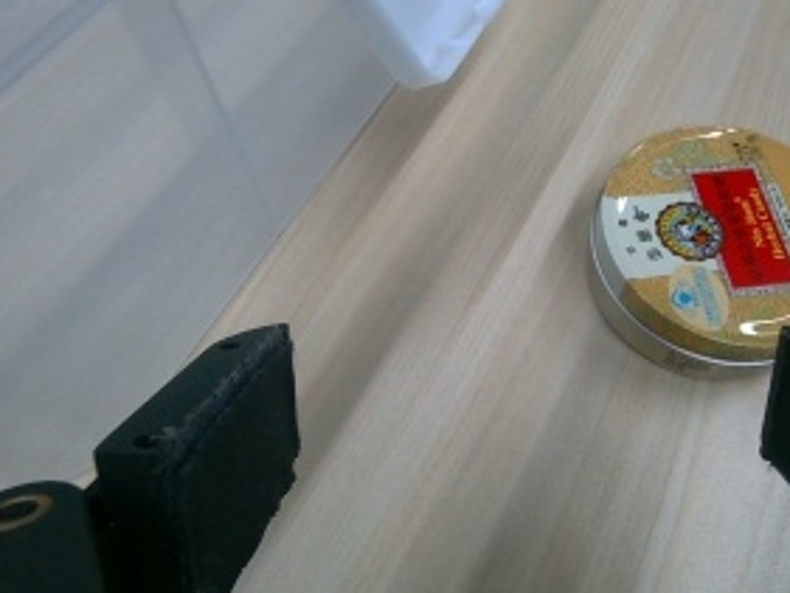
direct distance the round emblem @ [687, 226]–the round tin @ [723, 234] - 1.0 centimetres
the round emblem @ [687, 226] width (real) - 1.6 centimetres
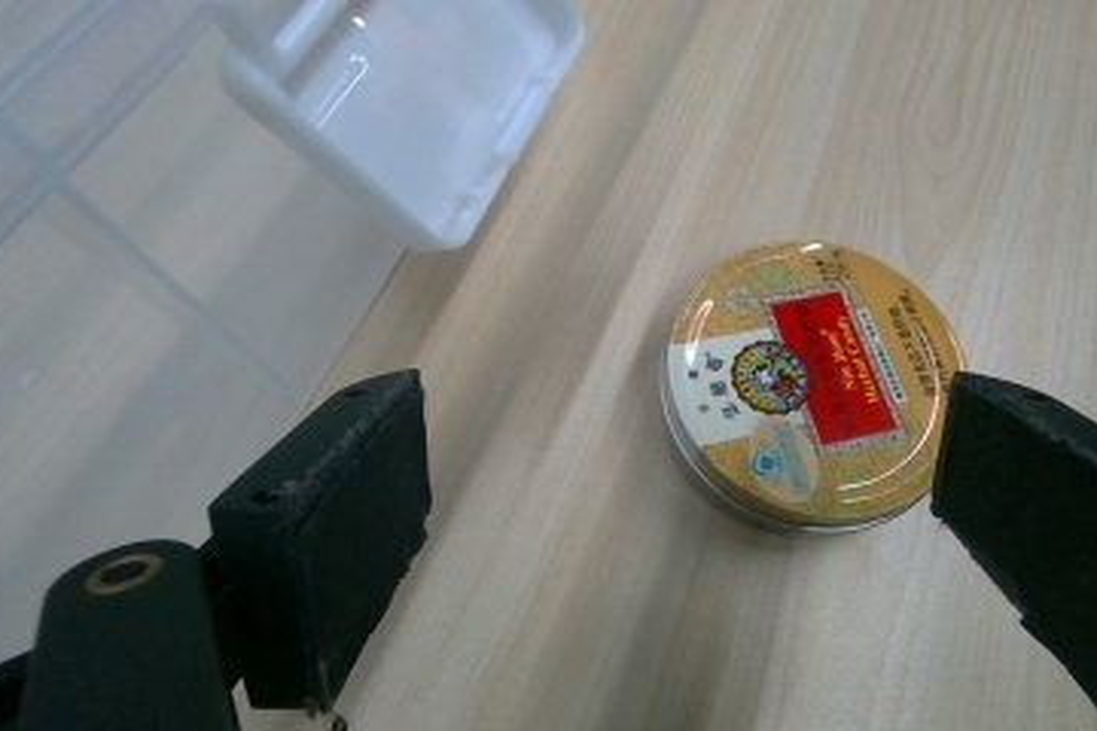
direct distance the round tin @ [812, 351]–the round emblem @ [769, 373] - 1.2 centimetres
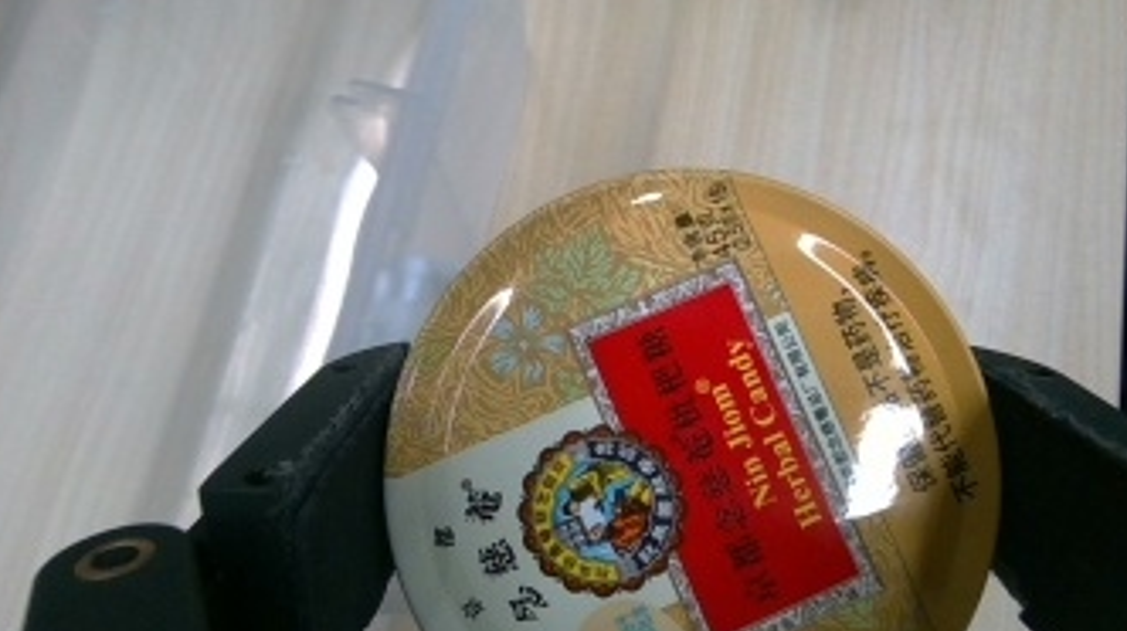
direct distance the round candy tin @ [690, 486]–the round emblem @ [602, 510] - 1.0 centimetres
